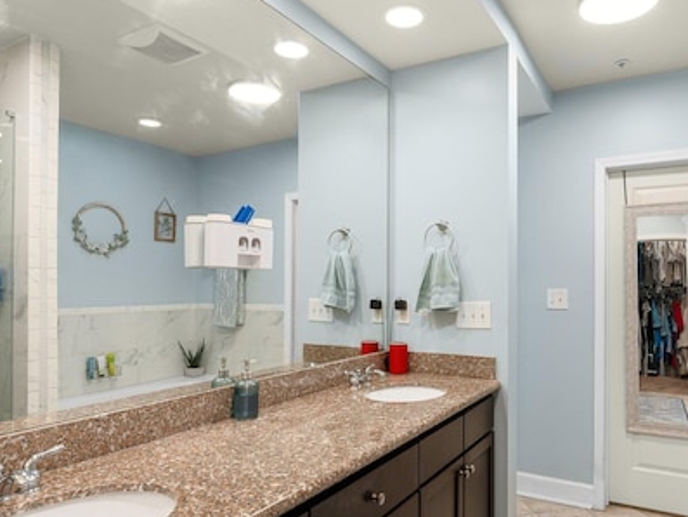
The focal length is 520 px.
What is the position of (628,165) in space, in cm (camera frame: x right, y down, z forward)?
(163, -53, 280)

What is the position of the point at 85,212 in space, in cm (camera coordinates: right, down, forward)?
(-65, -11, 141)

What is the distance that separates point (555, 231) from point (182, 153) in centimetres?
223

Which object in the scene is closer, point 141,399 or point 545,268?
point 141,399

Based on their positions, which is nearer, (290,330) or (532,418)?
(290,330)

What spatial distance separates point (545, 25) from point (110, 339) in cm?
221

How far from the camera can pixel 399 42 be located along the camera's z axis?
7.68ft

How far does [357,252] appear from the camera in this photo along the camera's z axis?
244 centimetres

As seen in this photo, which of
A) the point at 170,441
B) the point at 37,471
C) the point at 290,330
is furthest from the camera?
the point at 290,330

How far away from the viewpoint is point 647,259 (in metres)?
2.78

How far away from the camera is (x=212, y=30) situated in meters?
1.80

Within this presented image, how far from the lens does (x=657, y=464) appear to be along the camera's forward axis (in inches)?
107

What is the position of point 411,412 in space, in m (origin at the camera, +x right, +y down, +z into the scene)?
(0.23, 0.51, 1.67)

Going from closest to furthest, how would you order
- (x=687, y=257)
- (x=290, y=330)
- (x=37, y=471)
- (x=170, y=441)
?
1. (x=37, y=471)
2. (x=170, y=441)
3. (x=290, y=330)
4. (x=687, y=257)

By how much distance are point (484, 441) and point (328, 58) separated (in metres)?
1.74

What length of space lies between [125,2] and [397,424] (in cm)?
145

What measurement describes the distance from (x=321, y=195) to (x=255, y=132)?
17.2 inches

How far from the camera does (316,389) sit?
6.82 ft

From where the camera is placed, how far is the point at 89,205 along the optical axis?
1.42 meters

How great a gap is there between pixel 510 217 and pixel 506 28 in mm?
840

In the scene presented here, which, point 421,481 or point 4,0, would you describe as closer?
point 4,0

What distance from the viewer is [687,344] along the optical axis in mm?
2649

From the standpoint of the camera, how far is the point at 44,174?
1.33 meters
